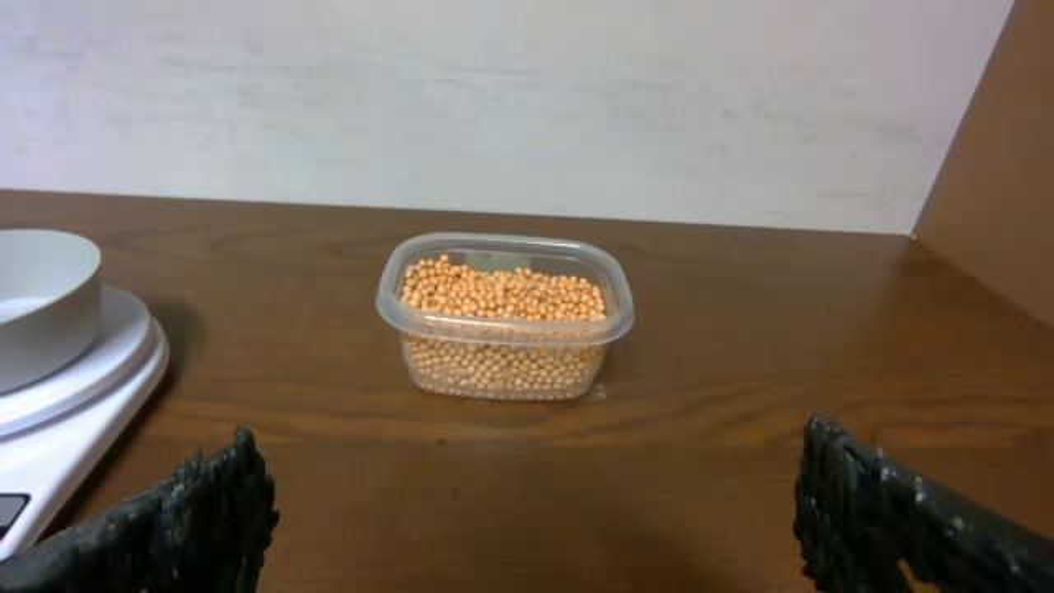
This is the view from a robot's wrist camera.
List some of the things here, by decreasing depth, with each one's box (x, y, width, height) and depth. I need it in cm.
1. clear plastic container: [375, 234, 259, 166], 32.5 cm
2. white bowl: [0, 231, 100, 163], 32.4 cm
3. white kitchen scale: [0, 287, 170, 273], 27.3 cm

